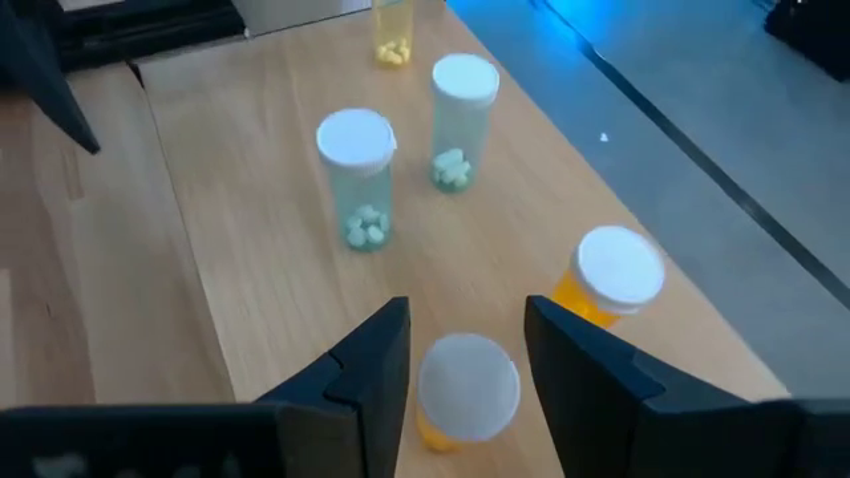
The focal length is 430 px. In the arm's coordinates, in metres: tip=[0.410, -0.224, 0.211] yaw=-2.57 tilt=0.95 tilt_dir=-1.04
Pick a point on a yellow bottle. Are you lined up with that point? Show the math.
Yellow bottle: at (400, 27)
Going straight down, the gripper lands at: (448, 387)
Error right in the image ≈ -0.029 m
Error up in the image ≈ 0.188 m
Image right, in the arm's axes = (cos(yaw), sin(yaw)) = (cos(-2.57), sin(-2.57)) = (-0.841, -0.541)
Image up, in the arm's axes = (-sin(yaw), cos(yaw)) = (0.541, -0.841)
Move = error right * image right + error up * image up = -0.029 * (-0.841, -0.541) + 0.188 * (0.541, -0.841) = (0.126, -0.142) m
Goal = tip + move = (0.410, -0.224) + (0.126, -0.142) = (0.536, -0.366) m
Length of the move = sqrt(0.126^2 + (-0.142)^2) = 0.190 m
Lined up (within 0.02 m)? 0.190 >= 0.02, so no
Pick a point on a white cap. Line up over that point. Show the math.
White cap: at (618, 264)
Going straight down, the gripper lands at: (448, 387)
Error right in the image ≈ 0.044 m
Error up in the image ≈ 0.020 m
Image right, in the arm's axes = (cos(yaw), sin(yaw)) = (cos(-2.57), sin(-2.57)) = (-0.841, -0.541)
Image up, in the arm's axes = (-sin(yaw), cos(yaw)) = (0.541, -0.841)
Move = error right * image right + error up * image up = 0.044 * (-0.841, -0.541) + 0.020 * (0.541, -0.841) = (-0.026, -0.041) m
Goal = tip + move = (0.410, -0.224) + (-0.026, -0.041) = (0.384, -0.265) m
Length of the move = sqrt((-0.026)^2 + (-0.041)^2) = 0.049 m
Lined up already (within 0.02 m)? 0.049 >= 0.02, so no
